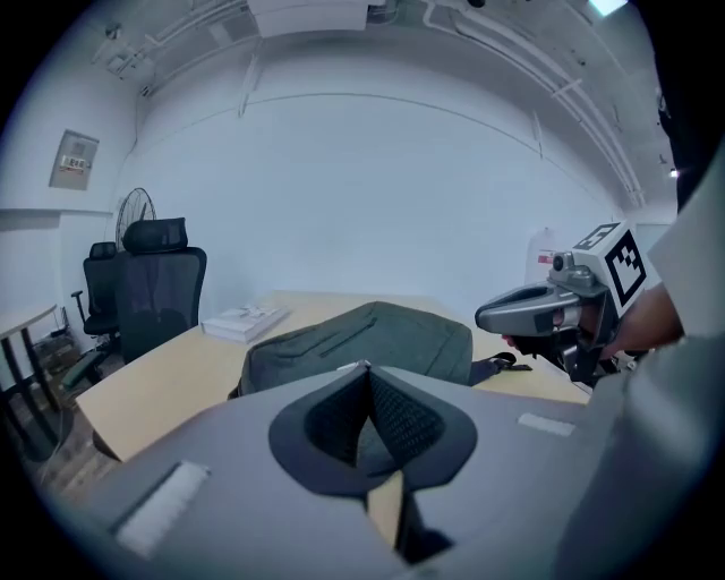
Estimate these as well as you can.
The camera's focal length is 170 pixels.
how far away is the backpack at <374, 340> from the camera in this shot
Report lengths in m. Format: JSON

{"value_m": 0.363}

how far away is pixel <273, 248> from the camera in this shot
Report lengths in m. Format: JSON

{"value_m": 0.929}

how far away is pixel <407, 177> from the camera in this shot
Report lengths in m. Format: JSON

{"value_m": 0.881}

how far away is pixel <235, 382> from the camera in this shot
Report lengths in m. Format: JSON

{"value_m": 0.237}

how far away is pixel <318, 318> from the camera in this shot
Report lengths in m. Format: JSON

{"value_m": 0.582}

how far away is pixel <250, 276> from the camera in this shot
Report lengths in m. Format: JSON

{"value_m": 0.952}

